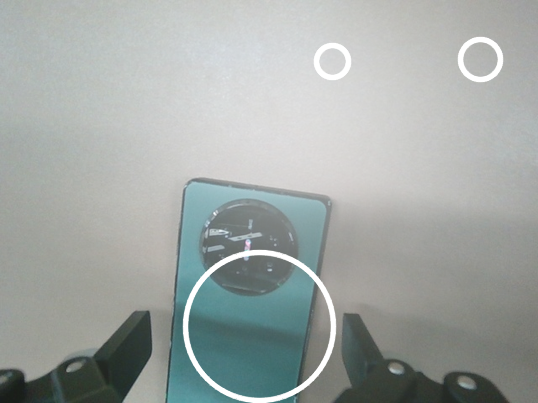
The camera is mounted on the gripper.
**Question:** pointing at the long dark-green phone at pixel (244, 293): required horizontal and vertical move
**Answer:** Left by 3 mm, up by 15 mm

